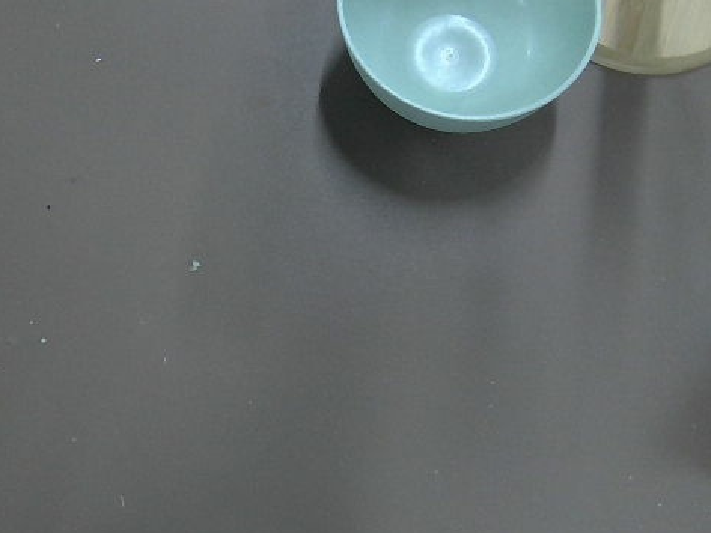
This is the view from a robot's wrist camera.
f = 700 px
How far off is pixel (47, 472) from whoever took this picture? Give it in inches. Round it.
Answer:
14 in
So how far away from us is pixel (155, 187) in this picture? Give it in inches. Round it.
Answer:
15 in
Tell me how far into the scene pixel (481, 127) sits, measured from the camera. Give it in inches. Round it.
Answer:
14 in
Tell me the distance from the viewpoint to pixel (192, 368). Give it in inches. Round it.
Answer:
14 in
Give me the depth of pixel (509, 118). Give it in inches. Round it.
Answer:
13 in
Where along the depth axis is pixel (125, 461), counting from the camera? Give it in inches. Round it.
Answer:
14 in
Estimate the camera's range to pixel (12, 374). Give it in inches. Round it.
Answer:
14 in
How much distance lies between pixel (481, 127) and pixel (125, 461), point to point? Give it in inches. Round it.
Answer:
10 in
